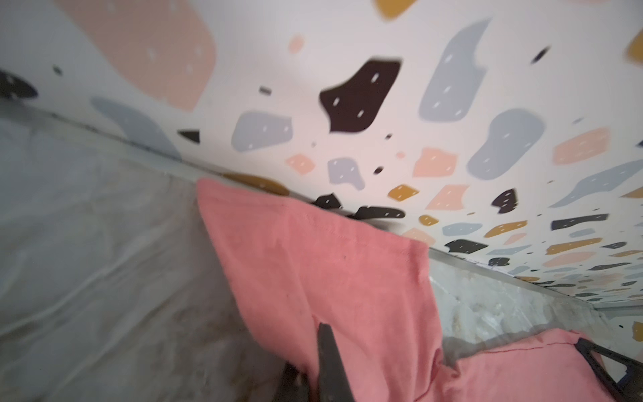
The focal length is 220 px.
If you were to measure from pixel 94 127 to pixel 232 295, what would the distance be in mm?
107

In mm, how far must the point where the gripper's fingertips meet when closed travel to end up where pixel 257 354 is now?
40

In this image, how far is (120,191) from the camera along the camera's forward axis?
109 millimetres

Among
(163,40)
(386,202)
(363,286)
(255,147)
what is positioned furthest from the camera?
(386,202)

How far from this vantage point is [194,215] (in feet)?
0.404

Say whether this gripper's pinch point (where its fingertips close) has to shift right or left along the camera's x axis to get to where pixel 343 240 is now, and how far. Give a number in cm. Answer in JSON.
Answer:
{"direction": "right", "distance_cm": 2.0}

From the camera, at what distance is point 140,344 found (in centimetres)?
9.3

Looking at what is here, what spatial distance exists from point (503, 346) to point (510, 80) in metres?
0.262

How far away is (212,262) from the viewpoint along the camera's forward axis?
119mm

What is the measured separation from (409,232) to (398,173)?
98 mm

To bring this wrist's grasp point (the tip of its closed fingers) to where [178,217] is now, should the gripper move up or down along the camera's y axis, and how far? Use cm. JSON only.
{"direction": "up", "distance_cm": 4.7}

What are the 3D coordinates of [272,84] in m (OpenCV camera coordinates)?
(-0.022, -0.056, 0.108)

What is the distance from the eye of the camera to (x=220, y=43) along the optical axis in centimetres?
9.2

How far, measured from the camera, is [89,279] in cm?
9.2

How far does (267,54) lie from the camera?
9.6cm

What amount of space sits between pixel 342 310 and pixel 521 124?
5.78 inches

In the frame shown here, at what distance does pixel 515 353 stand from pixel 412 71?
12.35 inches

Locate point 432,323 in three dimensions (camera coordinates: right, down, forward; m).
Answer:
(0.092, 0.084, 0.180)

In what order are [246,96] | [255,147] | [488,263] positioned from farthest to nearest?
1. [488,263]
2. [255,147]
3. [246,96]

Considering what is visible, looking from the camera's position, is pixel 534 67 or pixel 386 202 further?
pixel 386 202

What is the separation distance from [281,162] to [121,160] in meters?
0.085

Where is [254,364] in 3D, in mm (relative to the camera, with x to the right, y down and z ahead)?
(-31, 72, 112)

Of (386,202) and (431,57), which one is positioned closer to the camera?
(431,57)

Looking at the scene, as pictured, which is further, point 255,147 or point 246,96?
point 255,147

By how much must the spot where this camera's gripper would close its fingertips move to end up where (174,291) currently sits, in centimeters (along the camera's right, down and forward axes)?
(-6.6, -1.6, 1.1)

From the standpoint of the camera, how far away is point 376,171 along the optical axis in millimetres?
160

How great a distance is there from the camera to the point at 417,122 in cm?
12.7
